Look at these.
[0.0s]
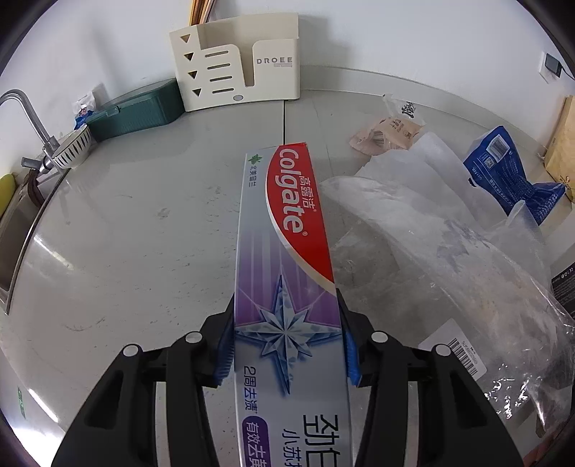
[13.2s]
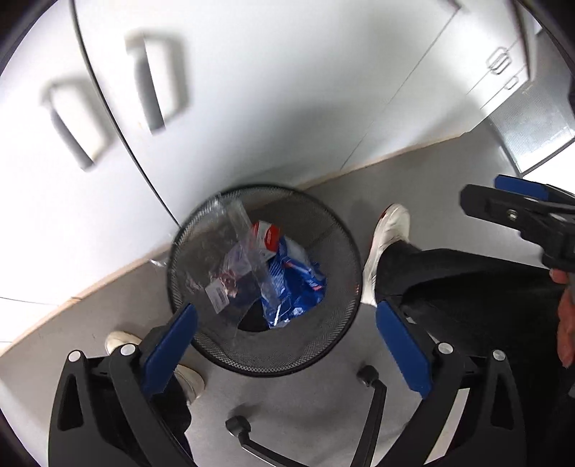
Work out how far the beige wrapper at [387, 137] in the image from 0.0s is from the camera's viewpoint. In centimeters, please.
The beige wrapper at [387, 137] in the image from 0.0s is at a depth of 19 cm.
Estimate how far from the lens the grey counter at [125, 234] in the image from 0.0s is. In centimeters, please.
The grey counter at [125, 234] in the image from 0.0s sits 19 cm from the camera.
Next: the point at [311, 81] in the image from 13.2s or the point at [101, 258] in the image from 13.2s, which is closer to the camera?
Comparing the point at [311, 81] in the image from 13.2s and the point at [101, 258] in the image from 13.2s, the smaller distance from the camera belongs to the point at [311, 81] in the image from 13.2s.
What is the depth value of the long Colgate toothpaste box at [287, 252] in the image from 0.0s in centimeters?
The long Colgate toothpaste box at [287, 252] in the image from 0.0s is at a depth of 11 cm.
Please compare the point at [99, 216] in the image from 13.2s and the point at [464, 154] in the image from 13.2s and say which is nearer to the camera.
Looking at the point at [99, 216] in the image from 13.2s and the point at [464, 154] in the image from 13.2s, the camera sits closer to the point at [99, 216] in the image from 13.2s.
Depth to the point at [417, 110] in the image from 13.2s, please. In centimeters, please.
The point at [417, 110] in the image from 13.2s has a depth from the camera of 36 cm.
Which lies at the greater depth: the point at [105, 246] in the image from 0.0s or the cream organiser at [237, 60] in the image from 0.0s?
Of the point at [105, 246] in the image from 0.0s and the cream organiser at [237, 60] in the image from 0.0s, the one farther from the camera is the cream organiser at [237, 60] in the image from 0.0s.
